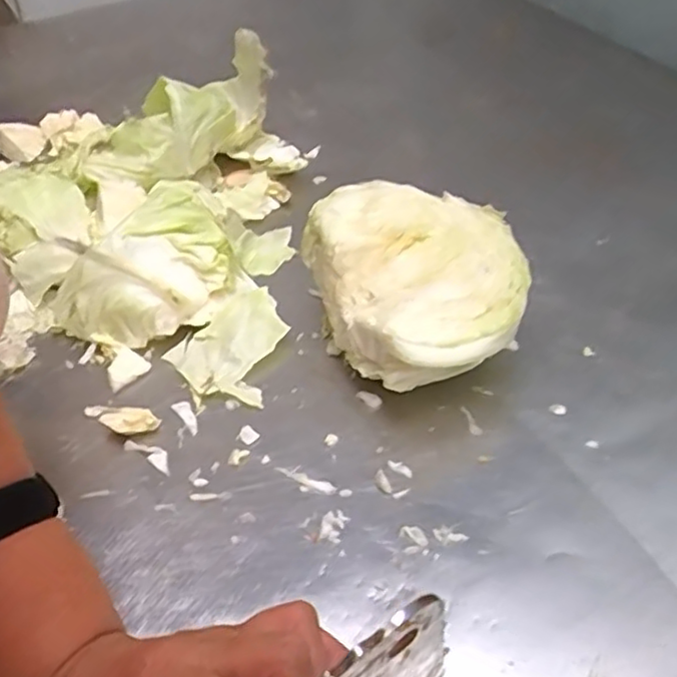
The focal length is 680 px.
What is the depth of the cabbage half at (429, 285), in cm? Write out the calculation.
Endpoints: (306, 265), (529, 265)
True size ≈ 15.3 cm
Apparent size = 529 - 306 = 223 px
Distance = focal length × true size / apparent size = 680 × 15.3 / 223 = 46.7 cm
